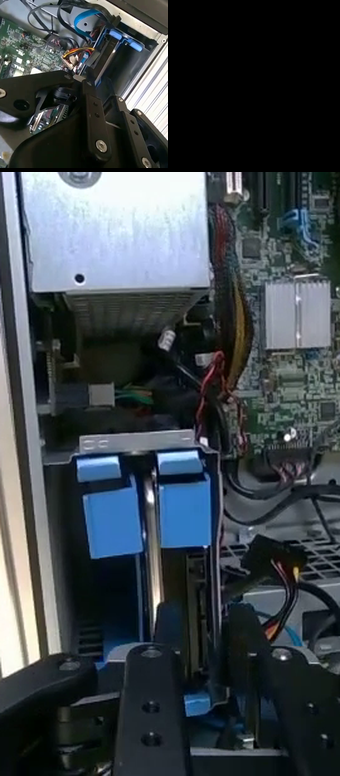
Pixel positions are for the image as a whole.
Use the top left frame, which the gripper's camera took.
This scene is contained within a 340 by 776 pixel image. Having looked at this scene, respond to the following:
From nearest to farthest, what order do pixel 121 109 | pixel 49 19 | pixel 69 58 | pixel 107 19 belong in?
1. pixel 121 109
2. pixel 107 19
3. pixel 69 58
4. pixel 49 19

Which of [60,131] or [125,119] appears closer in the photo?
[60,131]

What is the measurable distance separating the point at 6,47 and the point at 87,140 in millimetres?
351

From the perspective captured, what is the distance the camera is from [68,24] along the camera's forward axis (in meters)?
0.229

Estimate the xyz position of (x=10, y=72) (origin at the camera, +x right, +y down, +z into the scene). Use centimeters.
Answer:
(-18.7, -3.0, 36.0)

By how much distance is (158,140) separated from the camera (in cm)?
9.0

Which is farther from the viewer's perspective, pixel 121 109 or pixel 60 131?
pixel 121 109

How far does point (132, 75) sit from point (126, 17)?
0.269 ft

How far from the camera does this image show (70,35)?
32.1 cm

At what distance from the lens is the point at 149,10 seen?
14.8 centimetres

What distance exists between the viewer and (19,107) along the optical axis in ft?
0.233

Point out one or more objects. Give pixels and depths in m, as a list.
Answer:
- disk (107, 61): 0.194 m

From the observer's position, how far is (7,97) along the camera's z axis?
0.228 feet

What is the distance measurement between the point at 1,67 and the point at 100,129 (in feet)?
1.115

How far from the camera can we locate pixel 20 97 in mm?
73

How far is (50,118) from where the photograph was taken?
392mm

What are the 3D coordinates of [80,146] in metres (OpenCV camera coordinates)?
(-0.002, 0.031, 0.068)

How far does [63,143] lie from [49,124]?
1.141 feet
